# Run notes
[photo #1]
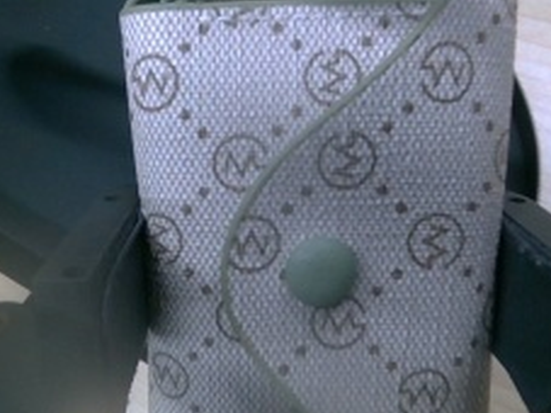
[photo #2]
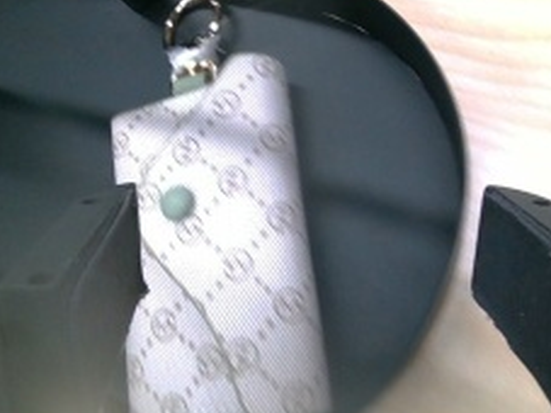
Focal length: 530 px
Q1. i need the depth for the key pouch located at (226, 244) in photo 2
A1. 15.9 centimetres.

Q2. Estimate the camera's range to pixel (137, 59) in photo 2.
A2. 20.3 centimetres.

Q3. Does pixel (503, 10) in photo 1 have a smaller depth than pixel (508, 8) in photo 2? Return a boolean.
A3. True

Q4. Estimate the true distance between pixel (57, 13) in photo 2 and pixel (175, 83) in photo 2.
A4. 7.7 centimetres.

